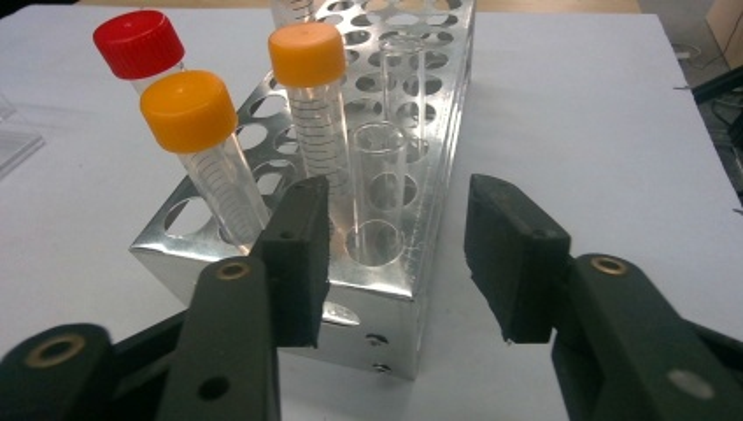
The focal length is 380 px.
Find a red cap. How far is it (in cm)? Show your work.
Pixel: (137, 42)
Endpoints: (106, 60), (172, 27)
Apparent size = √((172 − 106)² + (60 − 27)²) = 74 px
True size ≈ 2.0 cm
Distance from the camera = focal length × true size / apparent size = 380 × 2.0 / 74 = 10.3 cm
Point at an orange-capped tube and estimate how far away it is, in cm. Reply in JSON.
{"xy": [305, 44], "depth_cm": 10.0}
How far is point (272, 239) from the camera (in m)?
0.07
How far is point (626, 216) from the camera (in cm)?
21.1
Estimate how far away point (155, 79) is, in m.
0.11
